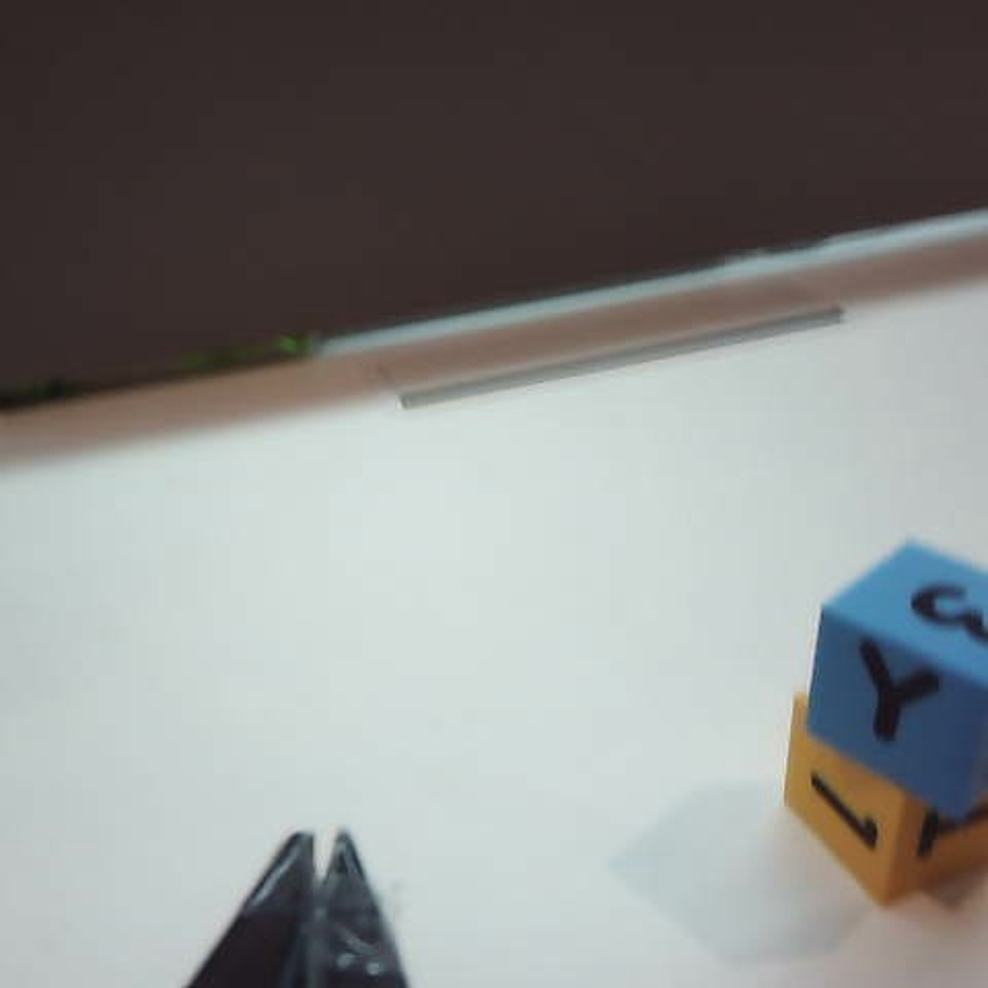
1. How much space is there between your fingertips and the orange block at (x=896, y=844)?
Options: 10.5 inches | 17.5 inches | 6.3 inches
10.5 inches
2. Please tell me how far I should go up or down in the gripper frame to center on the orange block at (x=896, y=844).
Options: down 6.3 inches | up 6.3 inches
down 6.3 inches
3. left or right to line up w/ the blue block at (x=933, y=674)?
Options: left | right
right
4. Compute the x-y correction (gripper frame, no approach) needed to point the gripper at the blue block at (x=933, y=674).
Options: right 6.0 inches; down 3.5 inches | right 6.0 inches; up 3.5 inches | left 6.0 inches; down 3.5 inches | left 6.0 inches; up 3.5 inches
right 6.0 inches; down 3.5 inches
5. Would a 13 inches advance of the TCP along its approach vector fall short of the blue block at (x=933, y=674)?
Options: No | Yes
No
